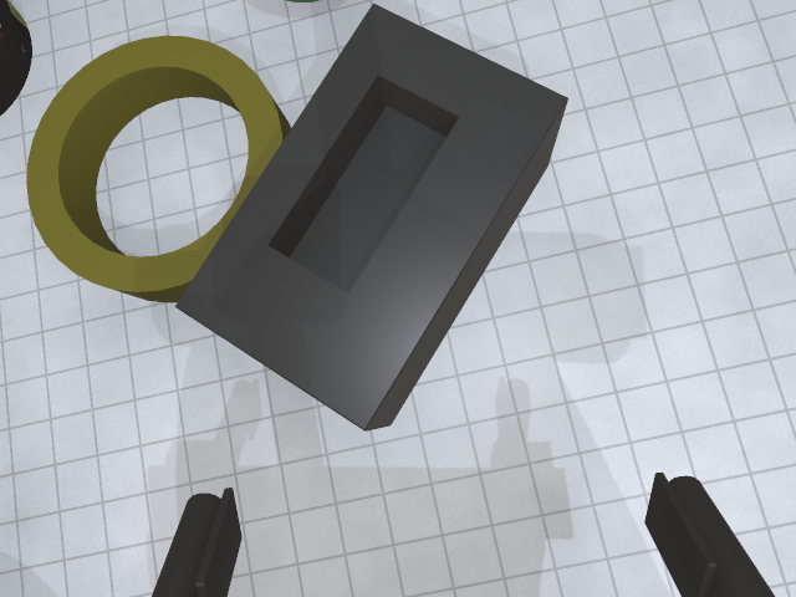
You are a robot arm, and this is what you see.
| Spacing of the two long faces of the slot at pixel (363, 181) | 0.030 m |
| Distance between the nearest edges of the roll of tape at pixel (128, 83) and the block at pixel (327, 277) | 0.006 m |
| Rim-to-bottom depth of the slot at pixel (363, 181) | 0.020 m |
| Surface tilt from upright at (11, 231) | 90° |
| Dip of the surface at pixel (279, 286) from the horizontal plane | 0° |
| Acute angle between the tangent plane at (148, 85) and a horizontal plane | 90° |
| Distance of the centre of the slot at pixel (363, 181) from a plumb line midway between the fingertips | 0.091 m |
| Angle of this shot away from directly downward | 12° |
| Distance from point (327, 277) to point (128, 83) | 0.122 m |
